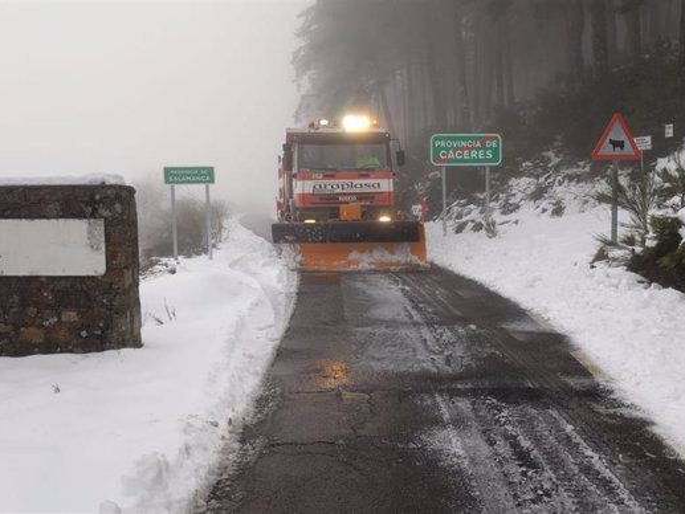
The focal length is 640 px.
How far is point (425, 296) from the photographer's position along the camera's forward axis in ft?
32.0

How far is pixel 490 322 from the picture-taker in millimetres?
7688

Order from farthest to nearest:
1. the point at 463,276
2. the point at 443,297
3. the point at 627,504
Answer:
the point at 463,276
the point at 443,297
the point at 627,504

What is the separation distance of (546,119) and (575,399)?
19845mm

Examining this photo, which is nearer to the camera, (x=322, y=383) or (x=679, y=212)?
(x=322, y=383)

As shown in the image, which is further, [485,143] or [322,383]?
[485,143]

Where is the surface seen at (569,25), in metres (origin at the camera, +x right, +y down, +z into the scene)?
(9.68, -9.87, 26.89)

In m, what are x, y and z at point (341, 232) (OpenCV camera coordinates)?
(-0.02, -0.50, 12.99)

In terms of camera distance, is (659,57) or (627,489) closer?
(627,489)

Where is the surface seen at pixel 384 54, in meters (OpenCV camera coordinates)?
(2.46, -11.69, 36.90)

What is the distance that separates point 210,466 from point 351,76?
33.6 m

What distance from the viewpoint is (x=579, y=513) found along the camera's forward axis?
3151 millimetres

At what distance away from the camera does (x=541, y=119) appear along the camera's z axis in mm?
23208

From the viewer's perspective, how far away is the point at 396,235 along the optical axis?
43.0ft

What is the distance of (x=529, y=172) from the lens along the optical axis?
21389 millimetres

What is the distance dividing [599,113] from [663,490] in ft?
58.8

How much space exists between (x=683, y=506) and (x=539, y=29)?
106 ft

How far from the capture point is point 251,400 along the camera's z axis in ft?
16.5

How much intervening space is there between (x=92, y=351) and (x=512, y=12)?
97.4 ft

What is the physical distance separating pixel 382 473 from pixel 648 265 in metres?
6.25

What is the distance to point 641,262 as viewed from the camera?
8598mm

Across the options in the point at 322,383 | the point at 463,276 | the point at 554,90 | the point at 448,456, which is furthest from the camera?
the point at 554,90

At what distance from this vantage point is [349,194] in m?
13.8
